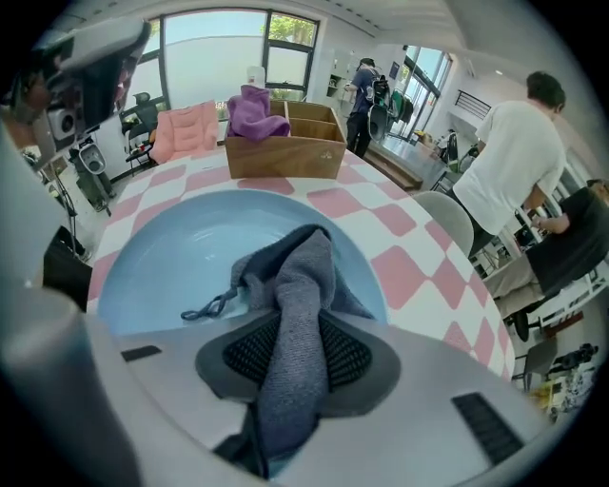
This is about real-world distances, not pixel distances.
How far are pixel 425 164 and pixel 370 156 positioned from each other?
225.2cm

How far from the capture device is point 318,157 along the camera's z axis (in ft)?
0.725

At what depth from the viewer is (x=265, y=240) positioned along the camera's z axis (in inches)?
5.98

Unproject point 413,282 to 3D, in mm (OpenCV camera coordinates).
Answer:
(141, 53, 152)

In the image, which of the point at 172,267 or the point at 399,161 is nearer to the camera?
the point at 172,267

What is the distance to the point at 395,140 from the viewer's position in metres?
3.851

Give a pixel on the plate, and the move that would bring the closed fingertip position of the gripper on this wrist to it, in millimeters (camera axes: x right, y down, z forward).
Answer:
(175, 256), offset (-126, -36, 15)

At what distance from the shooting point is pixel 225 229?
15.0cm

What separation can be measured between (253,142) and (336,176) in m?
0.158

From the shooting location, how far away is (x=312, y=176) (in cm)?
25.0

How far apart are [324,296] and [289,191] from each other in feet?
0.550

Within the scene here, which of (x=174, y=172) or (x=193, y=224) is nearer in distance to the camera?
(x=193, y=224)

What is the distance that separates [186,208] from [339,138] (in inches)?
10.15

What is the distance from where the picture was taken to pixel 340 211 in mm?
207

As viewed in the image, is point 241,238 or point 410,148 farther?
point 410,148

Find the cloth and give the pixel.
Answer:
[297,282]

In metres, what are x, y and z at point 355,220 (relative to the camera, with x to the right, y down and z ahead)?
(0.077, -0.029, 0.201)

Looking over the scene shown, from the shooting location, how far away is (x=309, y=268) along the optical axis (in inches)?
4.46

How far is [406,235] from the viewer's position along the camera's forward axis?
7.91 inches
